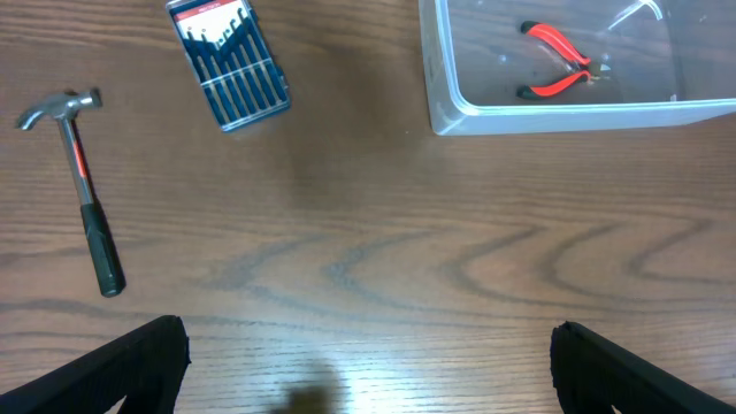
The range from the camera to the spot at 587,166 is 0.389m.
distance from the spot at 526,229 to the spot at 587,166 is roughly 0.098m
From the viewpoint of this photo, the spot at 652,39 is 0.415m away.
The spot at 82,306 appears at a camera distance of 0.317m.
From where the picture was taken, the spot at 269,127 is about 0.353m away.
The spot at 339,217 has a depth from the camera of 0.352m.
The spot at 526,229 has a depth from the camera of 0.373m.
